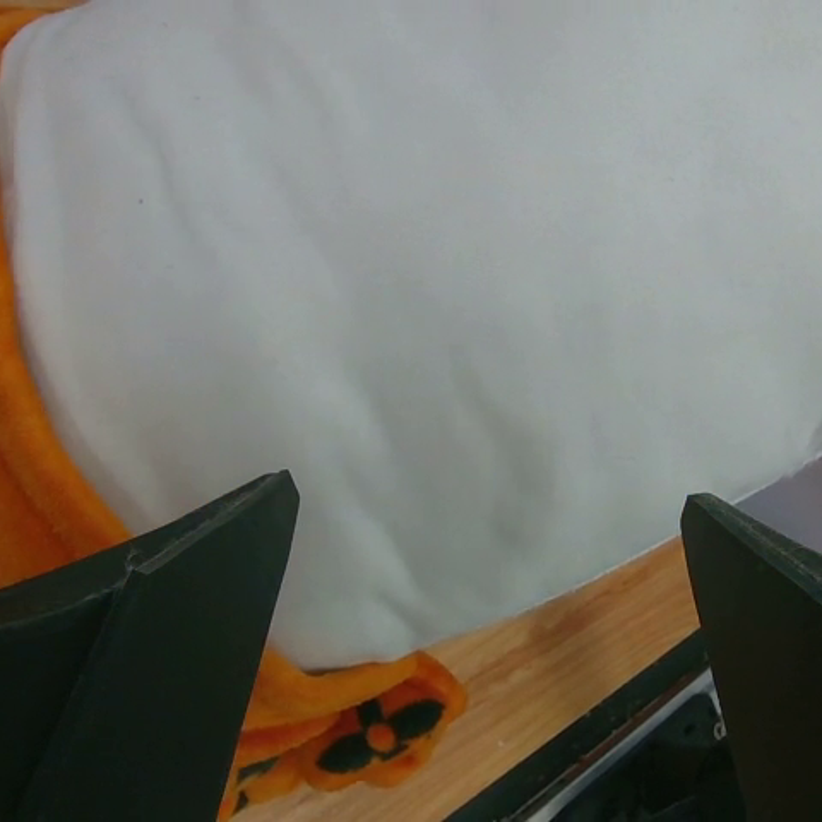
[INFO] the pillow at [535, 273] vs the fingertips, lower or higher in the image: higher
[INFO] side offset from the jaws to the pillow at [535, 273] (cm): right 1.2
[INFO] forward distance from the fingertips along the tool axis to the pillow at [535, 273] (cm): 7.2
